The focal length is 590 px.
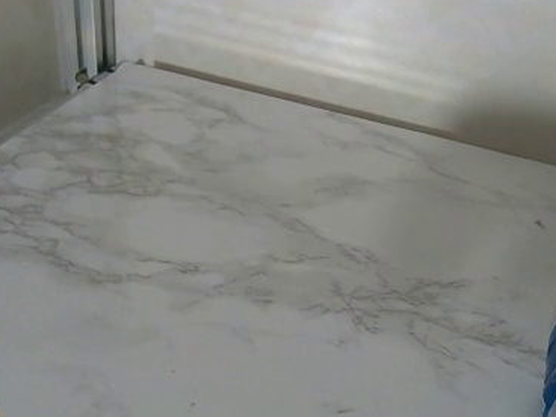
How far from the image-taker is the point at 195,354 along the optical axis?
24.8cm

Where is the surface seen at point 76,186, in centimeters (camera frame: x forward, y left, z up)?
(34.2, 11.5, 1.2)

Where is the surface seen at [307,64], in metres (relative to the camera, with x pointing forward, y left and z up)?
(0.497, -0.025, 0.119)

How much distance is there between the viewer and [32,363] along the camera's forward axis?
0.235m

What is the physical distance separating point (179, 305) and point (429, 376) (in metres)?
0.117

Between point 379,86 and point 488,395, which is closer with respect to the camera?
point 488,395

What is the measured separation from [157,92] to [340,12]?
154 mm

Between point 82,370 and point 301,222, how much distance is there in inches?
5.89

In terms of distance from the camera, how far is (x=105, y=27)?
532 mm

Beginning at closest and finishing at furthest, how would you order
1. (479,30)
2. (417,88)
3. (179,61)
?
1. (479,30)
2. (417,88)
3. (179,61)

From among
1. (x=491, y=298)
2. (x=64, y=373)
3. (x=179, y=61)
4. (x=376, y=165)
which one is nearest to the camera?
(x=64, y=373)

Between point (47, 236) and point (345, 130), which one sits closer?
point (47, 236)

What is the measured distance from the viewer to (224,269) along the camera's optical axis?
0.975 feet

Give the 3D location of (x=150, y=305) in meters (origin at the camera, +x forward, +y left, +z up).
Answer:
(0.269, 0.058, -0.045)

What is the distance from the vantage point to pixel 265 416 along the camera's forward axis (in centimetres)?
22.6

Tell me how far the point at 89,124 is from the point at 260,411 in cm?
25.4

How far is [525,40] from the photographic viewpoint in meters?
0.437

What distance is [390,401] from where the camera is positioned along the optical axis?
0.239m

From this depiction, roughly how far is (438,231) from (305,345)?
0.423 feet

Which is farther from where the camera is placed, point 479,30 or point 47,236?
point 479,30

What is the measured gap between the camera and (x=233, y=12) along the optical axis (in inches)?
19.49

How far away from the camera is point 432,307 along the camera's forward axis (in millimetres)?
291

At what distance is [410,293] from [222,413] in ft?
0.394
